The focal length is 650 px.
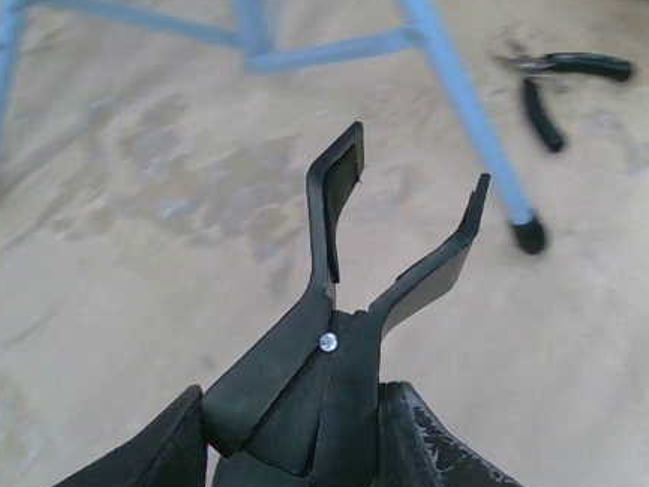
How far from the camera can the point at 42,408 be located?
14.16 inches

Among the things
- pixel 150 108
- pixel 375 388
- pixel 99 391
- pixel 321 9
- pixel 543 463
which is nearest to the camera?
pixel 375 388

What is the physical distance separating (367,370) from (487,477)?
4.4 centimetres

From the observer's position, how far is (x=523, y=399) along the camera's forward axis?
1.145 ft

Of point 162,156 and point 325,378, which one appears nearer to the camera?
point 325,378

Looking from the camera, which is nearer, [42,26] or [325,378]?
[325,378]

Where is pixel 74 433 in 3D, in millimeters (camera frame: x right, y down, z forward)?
(-139, 106, 352)

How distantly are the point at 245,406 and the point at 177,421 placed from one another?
0.053 ft

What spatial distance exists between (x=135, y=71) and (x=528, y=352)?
32.7 centimetres

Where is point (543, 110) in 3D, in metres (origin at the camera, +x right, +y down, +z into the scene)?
(0.143, -0.087, 0.423)

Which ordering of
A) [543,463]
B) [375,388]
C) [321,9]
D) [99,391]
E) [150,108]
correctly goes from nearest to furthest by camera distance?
1. [375,388]
2. [543,463]
3. [99,391]
4. [150,108]
5. [321,9]

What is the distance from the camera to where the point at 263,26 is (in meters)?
0.39

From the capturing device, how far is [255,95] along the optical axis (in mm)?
451

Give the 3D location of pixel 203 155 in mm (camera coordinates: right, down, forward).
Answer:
(-80, -58, 431)

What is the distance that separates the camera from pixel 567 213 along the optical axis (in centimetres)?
39.9

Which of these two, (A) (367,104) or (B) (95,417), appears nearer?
(B) (95,417)

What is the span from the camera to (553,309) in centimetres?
37.2

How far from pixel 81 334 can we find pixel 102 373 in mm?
29

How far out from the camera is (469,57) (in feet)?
1.50

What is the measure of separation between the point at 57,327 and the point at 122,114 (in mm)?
155

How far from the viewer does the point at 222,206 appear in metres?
0.41

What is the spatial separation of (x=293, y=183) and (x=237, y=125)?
0.198 feet

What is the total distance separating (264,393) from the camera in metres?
0.13
